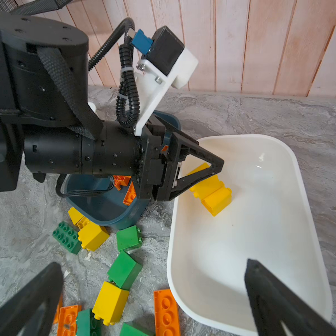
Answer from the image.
distance, fingertips to the teal tub at x=105, y=212 (centimeters): 30.3
